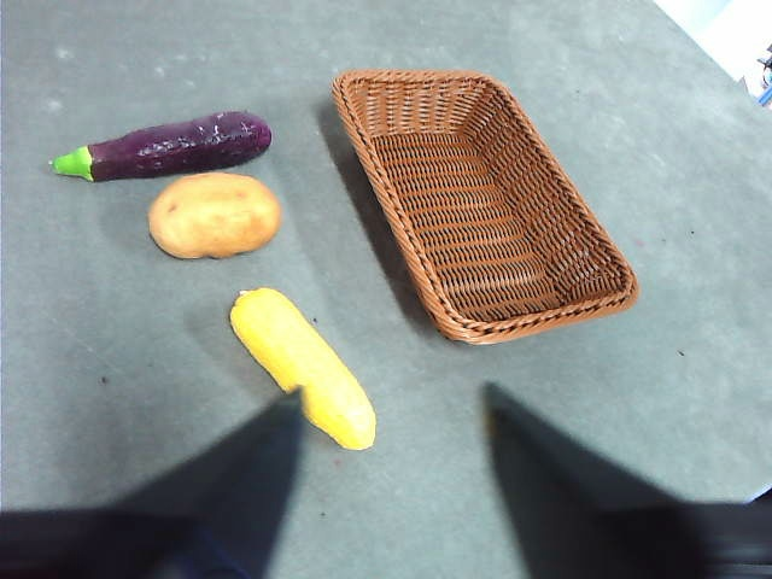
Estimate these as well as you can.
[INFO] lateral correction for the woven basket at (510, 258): right
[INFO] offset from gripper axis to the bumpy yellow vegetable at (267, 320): left 3.4 in, down 2.9 in
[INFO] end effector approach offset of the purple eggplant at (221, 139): 14.0 in
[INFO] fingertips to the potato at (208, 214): 11.7 in
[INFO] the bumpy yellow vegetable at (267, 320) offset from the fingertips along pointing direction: 8.6 in
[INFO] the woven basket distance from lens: 20.1 in
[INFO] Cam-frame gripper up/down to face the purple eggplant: up
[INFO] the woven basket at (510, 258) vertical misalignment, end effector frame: down 3.1 in
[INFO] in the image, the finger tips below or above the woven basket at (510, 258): below
